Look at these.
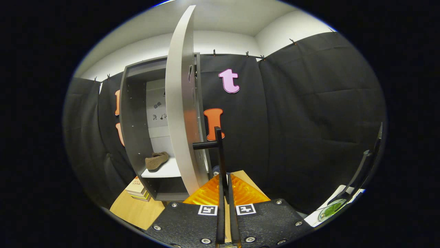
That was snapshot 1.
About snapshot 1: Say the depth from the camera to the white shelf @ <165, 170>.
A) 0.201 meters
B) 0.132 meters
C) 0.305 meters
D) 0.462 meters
D
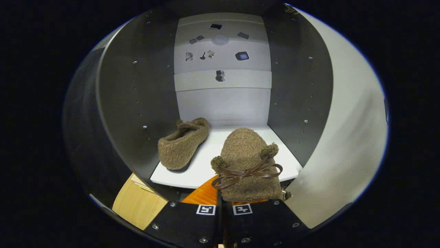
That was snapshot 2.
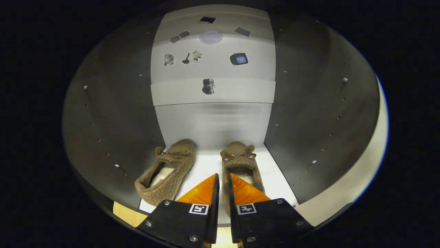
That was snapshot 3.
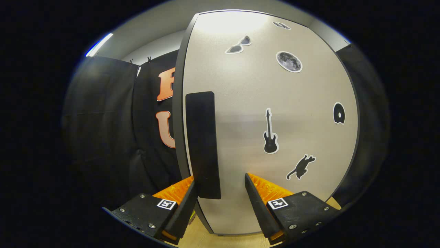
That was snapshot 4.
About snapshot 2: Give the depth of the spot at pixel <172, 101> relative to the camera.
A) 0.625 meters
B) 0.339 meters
B
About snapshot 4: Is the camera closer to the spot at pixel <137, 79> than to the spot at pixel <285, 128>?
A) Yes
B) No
B
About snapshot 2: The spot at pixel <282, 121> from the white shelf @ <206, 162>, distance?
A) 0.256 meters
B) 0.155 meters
A
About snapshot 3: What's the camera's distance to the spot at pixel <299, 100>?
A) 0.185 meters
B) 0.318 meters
A
